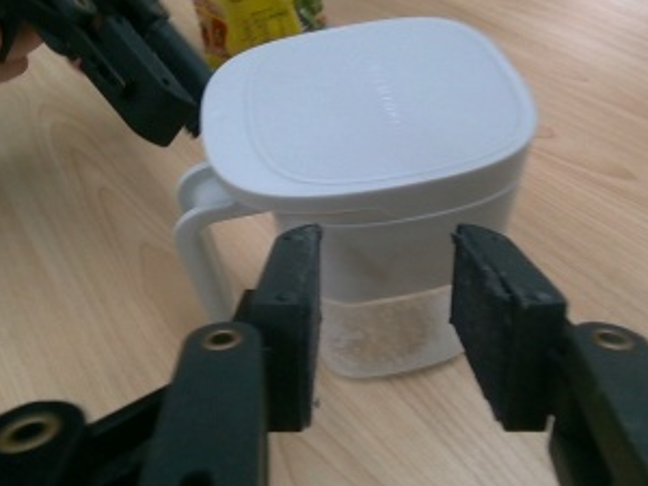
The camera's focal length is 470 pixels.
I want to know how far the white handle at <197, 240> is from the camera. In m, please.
The white handle at <197, 240> sits about 0.16 m away.
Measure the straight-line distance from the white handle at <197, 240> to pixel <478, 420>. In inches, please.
The distance is about 5 in.
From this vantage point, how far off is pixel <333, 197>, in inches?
5 in or so.
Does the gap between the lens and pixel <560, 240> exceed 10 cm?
yes
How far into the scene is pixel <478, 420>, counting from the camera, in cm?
18 cm.
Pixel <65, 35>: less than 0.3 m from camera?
yes
